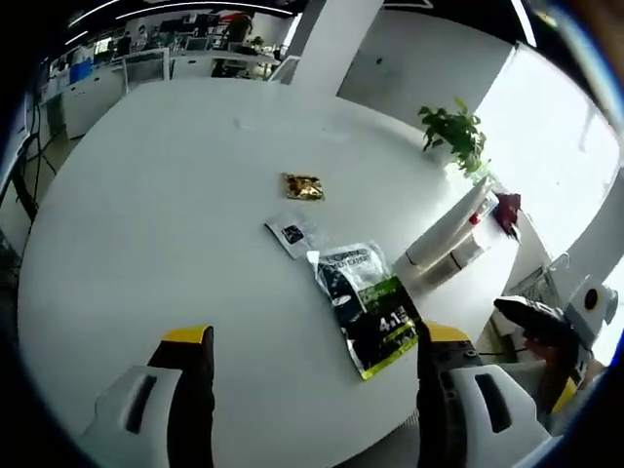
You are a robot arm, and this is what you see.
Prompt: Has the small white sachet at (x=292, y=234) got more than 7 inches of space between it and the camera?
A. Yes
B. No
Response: A. Yes

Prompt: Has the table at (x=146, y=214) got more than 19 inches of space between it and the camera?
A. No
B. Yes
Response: A. No

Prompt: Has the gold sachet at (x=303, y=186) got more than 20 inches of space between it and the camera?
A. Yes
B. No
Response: B. No

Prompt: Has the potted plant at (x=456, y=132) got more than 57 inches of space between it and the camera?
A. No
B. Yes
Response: A. No

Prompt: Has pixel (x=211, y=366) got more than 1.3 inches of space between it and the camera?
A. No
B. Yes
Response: B. Yes

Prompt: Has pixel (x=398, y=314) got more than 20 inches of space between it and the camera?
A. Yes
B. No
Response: B. No

